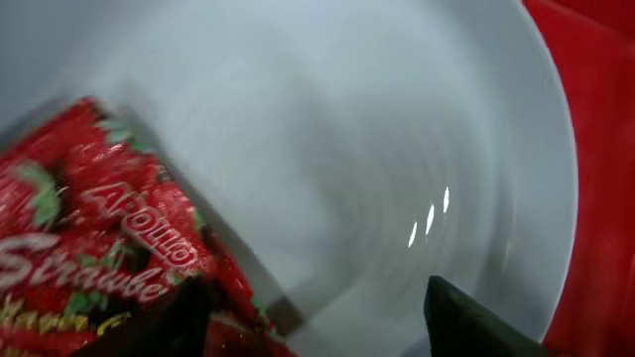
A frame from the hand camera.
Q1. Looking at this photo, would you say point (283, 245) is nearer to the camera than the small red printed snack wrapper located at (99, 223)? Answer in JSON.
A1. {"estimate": false}

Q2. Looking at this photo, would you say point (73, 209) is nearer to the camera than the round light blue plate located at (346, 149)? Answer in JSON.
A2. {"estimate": true}

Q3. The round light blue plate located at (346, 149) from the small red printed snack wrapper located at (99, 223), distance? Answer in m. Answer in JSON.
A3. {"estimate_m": 0.077}

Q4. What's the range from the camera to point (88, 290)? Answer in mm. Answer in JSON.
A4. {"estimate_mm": 84}

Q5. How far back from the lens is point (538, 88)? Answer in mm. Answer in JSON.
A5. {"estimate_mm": 110}

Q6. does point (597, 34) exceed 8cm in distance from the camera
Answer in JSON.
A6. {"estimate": true}

